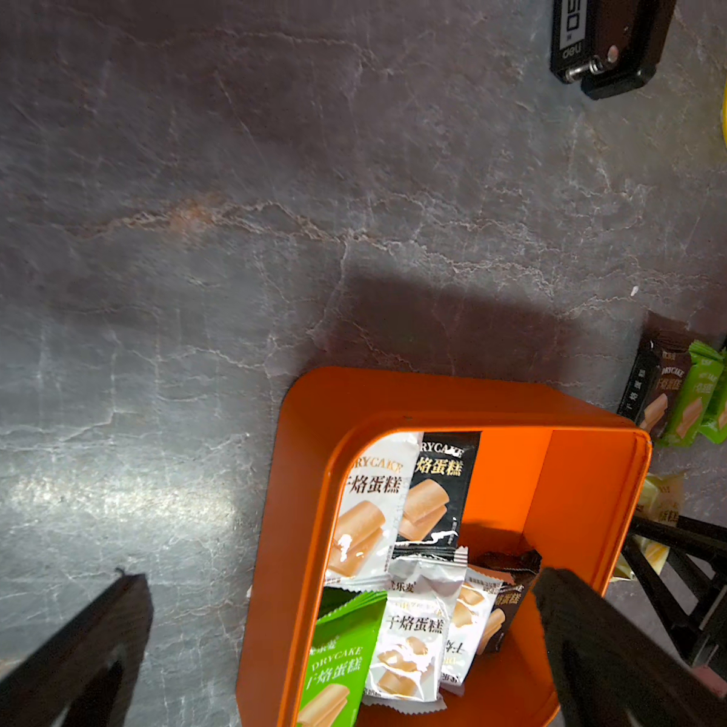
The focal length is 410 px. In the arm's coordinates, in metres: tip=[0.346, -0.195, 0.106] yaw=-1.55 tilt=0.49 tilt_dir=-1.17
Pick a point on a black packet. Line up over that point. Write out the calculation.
Black packet: pixel (517, 569)
Where the gripper would land: (248, 426)
Gap right in the image ≈ 0.153 m
Gap up in the image ≈ -0.113 m
Image right, in the arm's axes = (cos(yaw), sin(yaw)) = (cos(-1.55), sin(-1.55)) = (0.021, -1.000)
Image up, in the arm's axes = (-sin(yaw), cos(yaw)) = (1.000, 0.021)
Move = gap right × image right + gap up × image up = 0.153 × (0.021, -1.000) + (-0.113) × (1.000, 0.021) = (-0.110, -0.155) m
New position = tip + move = (0.346, -0.195) + (-0.110, -0.155) = (0.236, -0.350) m
Length of the move = √((-0.110)² + (-0.155)²) = 0.190 m
Lined up before the move (within 0.02 m)? 0.190 ≥ 0.02, so no
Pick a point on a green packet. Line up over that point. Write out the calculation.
Green packet: pixel (707, 367)
Where the gripper would land: (248, 426)
Gap right in the image ≈ 0.338 m
Gap up in the image ≈ -0.017 m, ignoring height (the point only appears above the landing spot because of the viewpoint)
Image right, in the arm's axes = (cos(yaw), sin(yaw)) = (cos(-1.55), sin(-1.55)) = (0.021, -1.000)
Image up, in the arm's axes = (-sin(yaw), cos(yaw)) = (1.000, 0.021)
Move = gap right × image right + gap up × image up = 0.338 × (0.021, -1.000) + (-0.017) × (1.000, 0.021) = (-0.010, -0.338) m
New position = tip + move = (0.346, -0.195) + (-0.010, -0.338) = (0.336, -0.533) m
Length of the move = √((-0.010)² + (-0.338)²) = 0.338 m
Lined up before the move (within 0.02 m)? 0.338 ≥ 0.02, so no
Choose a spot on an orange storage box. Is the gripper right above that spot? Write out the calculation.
Orange storage box: pixel (561, 465)
Where the gripper would land: (248, 426)
Gap right in the image ≈ 0.190 m
Gap up in the image ≈ -0.058 m
Image right, in the arm's axes = (cos(yaw), sin(yaw)) = (cos(-1.55), sin(-1.55)) = (0.021, -1.000)
Image up, in the arm's axes = (-sin(yaw), cos(yaw)) = (1.000, 0.021)
Move = gap right × image right + gap up × image up = 0.190 × (0.021, -1.000) + (-0.058) × (1.000, 0.021) = (-0.054, -0.191) m
New position = tip + move = (0.346, -0.195) + (-0.054, -0.191) = (0.292, -0.386) m
Length of the move = √((-0.054)² + (-0.191)²) = 0.198 m
Lined up (within 0.02 m)? 0.198 ≥ 0.02, so no
